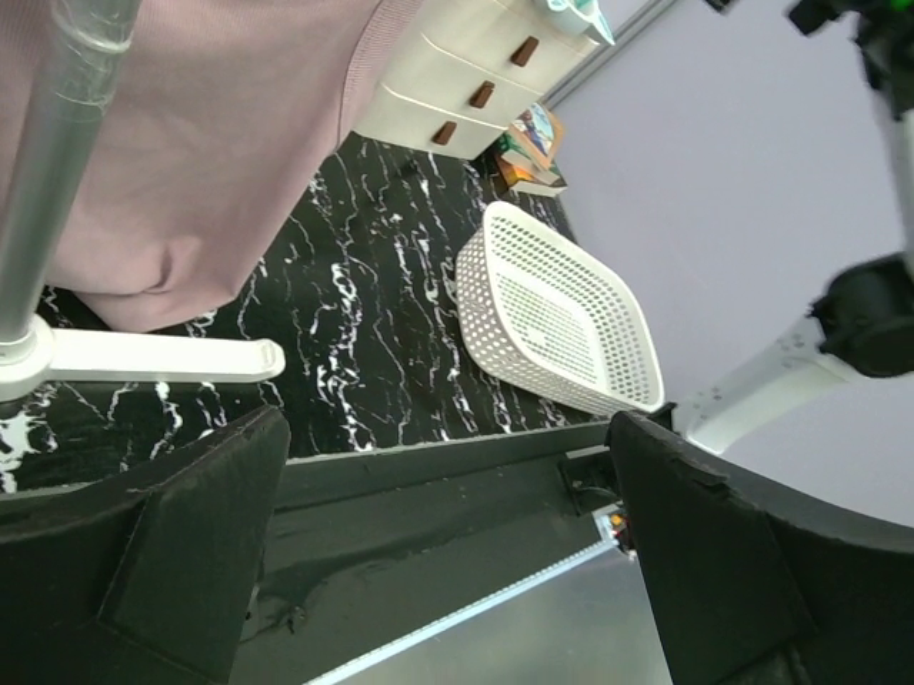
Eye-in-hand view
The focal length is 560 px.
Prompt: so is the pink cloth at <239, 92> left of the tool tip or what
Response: Yes.

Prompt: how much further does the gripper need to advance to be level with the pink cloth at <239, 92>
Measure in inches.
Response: ~8.5 in.

